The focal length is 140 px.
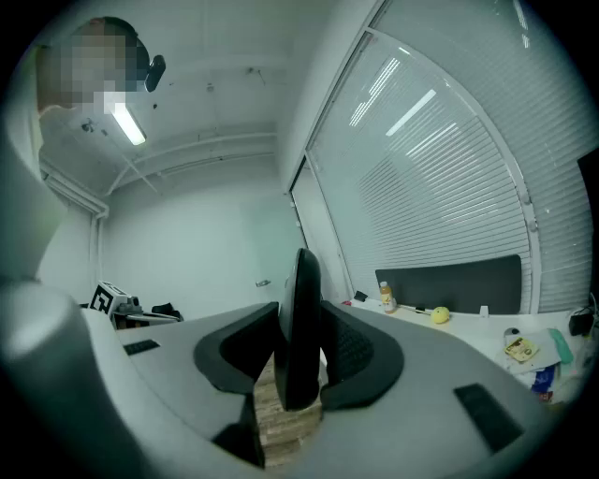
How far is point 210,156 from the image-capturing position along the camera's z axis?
212.0cm

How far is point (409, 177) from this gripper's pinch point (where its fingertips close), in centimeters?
74.7

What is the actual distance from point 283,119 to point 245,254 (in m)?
2.127

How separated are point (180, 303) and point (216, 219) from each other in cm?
144.6

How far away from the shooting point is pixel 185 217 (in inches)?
76.19

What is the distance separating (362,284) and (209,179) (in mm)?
2750

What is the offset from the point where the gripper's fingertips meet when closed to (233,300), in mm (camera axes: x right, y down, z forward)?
(-987, 882, 1755)

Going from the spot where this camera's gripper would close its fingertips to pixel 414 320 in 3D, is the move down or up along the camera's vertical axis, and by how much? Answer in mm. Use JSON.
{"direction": "down", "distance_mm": 358}

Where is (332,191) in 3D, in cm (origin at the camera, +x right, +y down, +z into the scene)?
(27.2, -39.9, 119.2)

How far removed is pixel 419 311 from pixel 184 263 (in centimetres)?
270.4

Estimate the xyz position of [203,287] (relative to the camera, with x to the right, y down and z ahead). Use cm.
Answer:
(-145.4, 75.4, 180.2)

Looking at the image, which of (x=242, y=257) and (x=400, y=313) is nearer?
(x=400, y=313)

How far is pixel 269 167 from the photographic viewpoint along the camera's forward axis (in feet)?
7.823

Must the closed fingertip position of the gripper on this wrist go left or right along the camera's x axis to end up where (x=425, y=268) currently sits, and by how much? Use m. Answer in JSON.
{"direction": "right", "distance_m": 0.586}

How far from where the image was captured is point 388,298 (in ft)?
2.278

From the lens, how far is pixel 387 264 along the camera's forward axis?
0.782 meters

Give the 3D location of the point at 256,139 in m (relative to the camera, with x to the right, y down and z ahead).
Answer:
(-0.804, -1.753, 2.210)

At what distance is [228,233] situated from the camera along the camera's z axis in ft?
6.650

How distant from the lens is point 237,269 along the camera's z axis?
195.3 cm

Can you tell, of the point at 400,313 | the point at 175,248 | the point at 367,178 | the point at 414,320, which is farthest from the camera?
the point at 175,248

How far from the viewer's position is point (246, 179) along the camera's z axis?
7.402ft

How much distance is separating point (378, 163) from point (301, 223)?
1.629m

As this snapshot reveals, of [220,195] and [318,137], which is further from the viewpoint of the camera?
[220,195]

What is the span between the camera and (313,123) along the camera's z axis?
1092mm

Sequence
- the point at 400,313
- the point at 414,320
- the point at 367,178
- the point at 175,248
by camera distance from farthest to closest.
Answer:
the point at 175,248, the point at 367,178, the point at 400,313, the point at 414,320

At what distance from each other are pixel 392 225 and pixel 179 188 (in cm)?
308.2

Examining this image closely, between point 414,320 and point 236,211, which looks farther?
point 236,211
